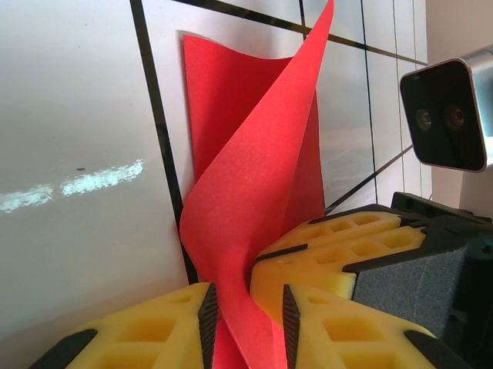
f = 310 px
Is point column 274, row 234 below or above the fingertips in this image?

Above

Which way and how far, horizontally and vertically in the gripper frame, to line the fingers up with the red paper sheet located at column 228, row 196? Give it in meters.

0.007 m left, then 0.023 m up

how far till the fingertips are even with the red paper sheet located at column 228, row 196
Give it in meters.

~0.023 m

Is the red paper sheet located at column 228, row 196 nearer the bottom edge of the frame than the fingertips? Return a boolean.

False

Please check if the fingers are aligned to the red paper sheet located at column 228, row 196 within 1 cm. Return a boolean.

False

